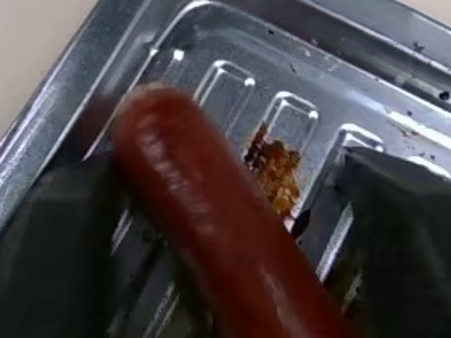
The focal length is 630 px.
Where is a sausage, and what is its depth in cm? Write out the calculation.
Location: (253, 288)
Edge pixels: (219, 327), (315, 274)
Size in pixels = sqrt((315 - 219)^2 + (327 - 274)^2) = 110 px
True size: about 1.5 cm
Distance = focal length * true size / size in pixels = 630 * 1.5 / 110 = 8.6 cm
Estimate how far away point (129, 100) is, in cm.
9.8
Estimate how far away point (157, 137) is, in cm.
8.9
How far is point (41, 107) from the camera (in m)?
0.099
